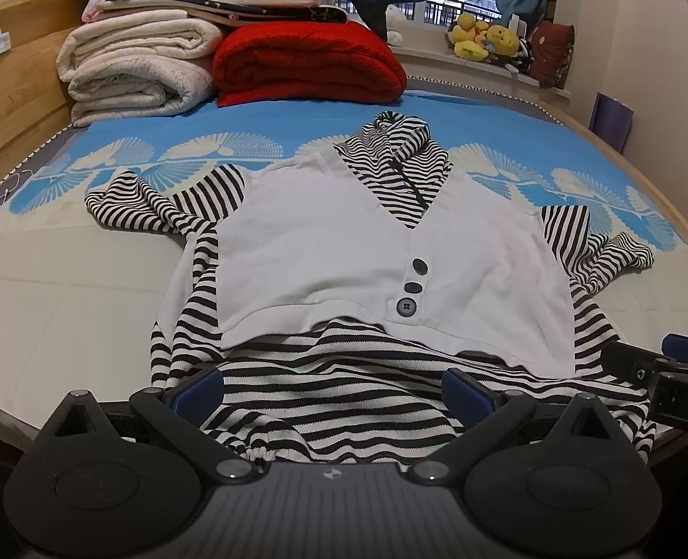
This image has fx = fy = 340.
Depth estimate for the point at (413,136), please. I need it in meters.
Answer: 0.603
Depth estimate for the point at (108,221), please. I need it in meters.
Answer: 0.429
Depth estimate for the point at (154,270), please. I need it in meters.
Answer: 0.373
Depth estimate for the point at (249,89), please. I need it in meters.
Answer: 0.862
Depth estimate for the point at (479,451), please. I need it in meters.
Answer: 0.063
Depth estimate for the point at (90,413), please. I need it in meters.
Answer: 0.067
